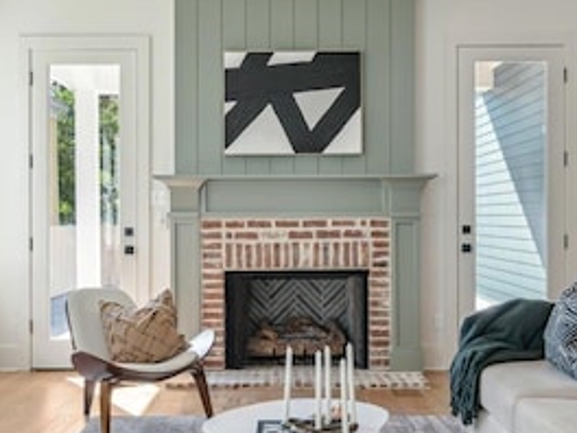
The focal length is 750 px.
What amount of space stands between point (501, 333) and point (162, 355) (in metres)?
1.60

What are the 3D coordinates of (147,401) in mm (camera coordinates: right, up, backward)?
(-804, -1051, -4253)

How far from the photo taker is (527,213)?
5076 millimetres

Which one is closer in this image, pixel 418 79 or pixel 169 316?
pixel 169 316

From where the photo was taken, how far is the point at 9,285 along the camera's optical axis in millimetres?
5077

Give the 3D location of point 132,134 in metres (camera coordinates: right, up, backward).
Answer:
(-1.07, 0.56, -5.06)

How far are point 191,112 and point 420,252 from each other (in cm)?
180

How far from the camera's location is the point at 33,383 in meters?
4.68

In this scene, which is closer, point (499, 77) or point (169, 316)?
point (169, 316)

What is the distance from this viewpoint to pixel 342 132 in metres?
4.94

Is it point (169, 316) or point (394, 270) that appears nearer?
point (169, 316)

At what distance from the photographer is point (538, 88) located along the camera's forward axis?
508 cm

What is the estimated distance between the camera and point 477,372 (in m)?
3.20

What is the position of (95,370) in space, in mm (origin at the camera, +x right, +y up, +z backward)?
(-871, -693, -3354)

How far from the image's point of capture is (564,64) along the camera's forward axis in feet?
16.5

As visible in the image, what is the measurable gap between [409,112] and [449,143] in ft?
1.12

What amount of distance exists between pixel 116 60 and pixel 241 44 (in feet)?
2.85

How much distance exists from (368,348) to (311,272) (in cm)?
64

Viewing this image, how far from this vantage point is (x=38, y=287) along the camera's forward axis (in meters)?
5.08

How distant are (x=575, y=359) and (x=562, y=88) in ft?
8.73

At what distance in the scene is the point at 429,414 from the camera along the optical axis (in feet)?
13.1
